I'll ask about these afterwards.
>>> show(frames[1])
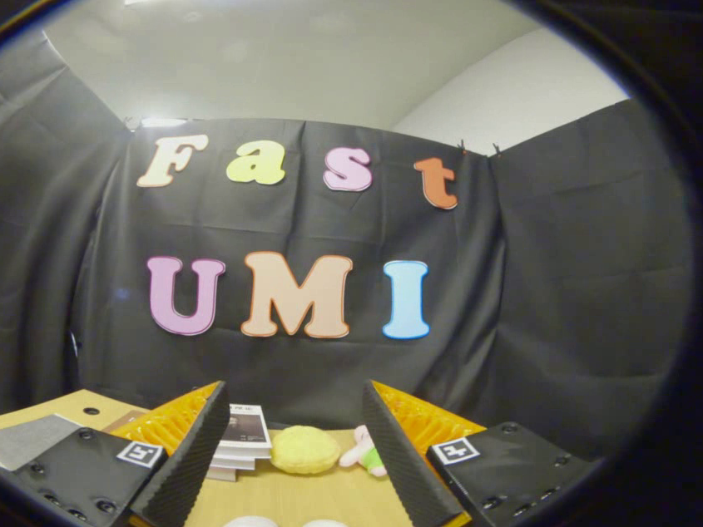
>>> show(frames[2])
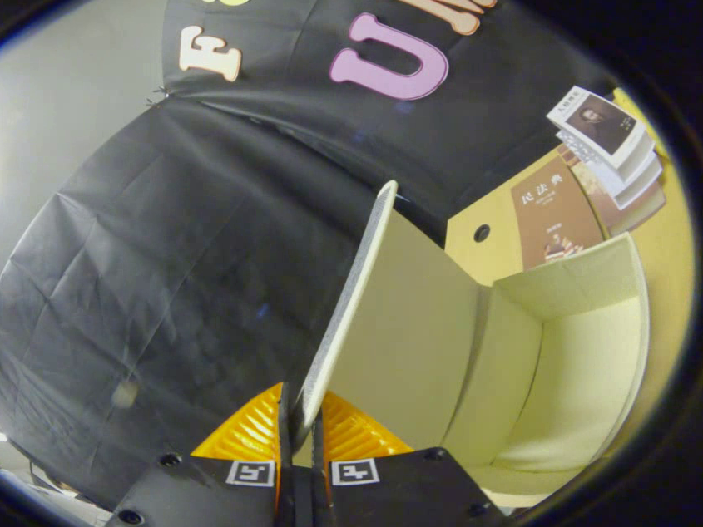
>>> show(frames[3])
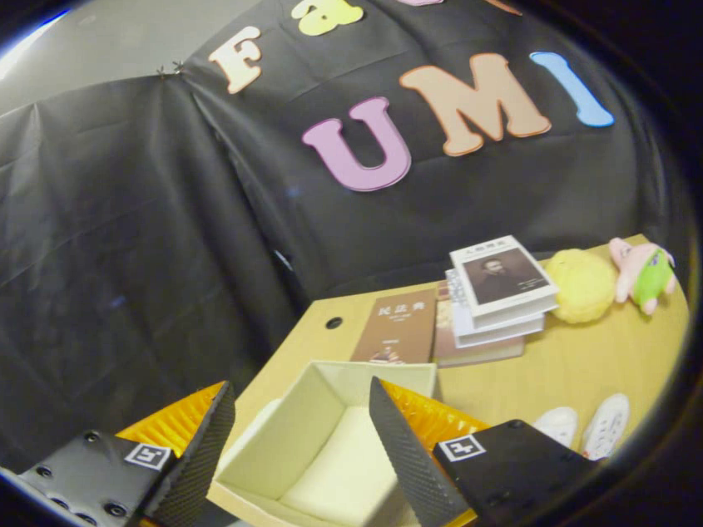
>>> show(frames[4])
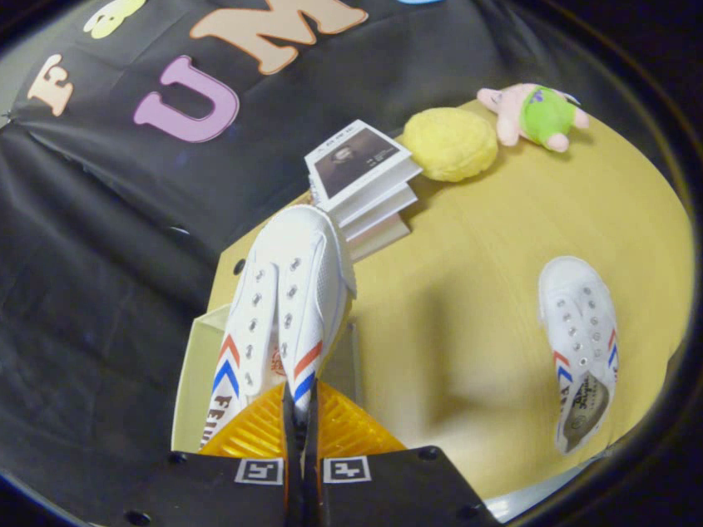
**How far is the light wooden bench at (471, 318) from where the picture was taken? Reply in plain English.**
That's 31.8 cm.

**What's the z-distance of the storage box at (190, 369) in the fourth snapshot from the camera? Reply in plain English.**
Depth: 31.6 cm.

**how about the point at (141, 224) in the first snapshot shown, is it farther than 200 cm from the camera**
no

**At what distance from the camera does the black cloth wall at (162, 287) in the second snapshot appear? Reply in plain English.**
It's 59.2 cm away.

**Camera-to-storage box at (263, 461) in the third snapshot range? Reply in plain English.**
Depth: 25.9 cm.

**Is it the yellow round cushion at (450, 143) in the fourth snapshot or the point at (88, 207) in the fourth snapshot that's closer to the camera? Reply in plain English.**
Going with the yellow round cushion at (450, 143) in the fourth snapshot.

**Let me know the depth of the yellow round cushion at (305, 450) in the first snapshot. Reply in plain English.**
The camera is 45.0 cm from the yellow round cushion at (305, 450) in the first snapshot.

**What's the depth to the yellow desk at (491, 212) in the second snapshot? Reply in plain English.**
Close to 66.7 cm.

